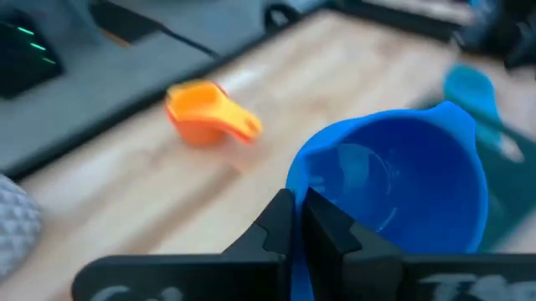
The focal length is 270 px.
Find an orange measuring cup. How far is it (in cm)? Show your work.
Pixel: (207, 116)
Edges: (168, 115), (246, 110)
Size in the image = √((246 - 168)² + (115 - 110)²) = 78 px
True size ≈ 10.2 cm
Depth = focal length × true size / size in the image = 270 × 10.2 / 78 = 35.3 cm
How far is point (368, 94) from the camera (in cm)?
44.9
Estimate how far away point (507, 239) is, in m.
0.28
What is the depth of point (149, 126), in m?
0.43
